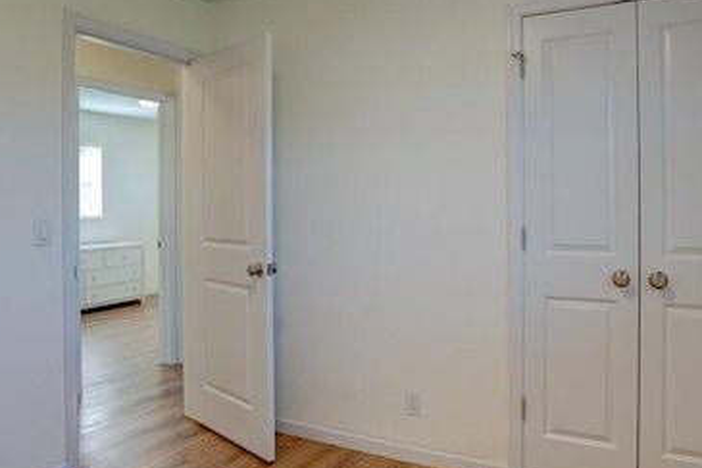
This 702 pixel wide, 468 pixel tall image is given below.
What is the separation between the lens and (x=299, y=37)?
2.96m

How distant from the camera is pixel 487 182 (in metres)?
2.46

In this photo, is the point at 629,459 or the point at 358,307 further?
the point at 358,307

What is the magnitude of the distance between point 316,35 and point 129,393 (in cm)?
262

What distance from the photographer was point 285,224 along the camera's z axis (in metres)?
3.08

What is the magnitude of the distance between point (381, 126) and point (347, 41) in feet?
1.63

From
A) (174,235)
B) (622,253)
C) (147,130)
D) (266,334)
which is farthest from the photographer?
(147,130)

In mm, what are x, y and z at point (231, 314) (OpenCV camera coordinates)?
(-629, 425, 2944)

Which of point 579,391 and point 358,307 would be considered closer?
point 579,391

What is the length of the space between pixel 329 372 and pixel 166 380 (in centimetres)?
166

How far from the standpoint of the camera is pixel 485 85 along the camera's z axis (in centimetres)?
244

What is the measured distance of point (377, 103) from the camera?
8.98ft

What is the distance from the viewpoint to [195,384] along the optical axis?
129 inches

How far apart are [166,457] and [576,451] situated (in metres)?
1.94

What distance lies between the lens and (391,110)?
8.85 feet

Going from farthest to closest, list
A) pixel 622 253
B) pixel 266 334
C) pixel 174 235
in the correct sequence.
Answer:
pixel 174 235 > pixel 266 334 > pixel 622 253

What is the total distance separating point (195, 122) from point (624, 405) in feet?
8.59

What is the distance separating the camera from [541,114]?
232 centimetres

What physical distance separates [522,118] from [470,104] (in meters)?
0.25

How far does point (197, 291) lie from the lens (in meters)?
3.24

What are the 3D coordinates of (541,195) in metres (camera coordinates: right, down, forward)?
(0.83, -0.17, 2.34)

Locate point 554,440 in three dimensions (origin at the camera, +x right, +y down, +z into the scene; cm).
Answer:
(89, 89, 237)
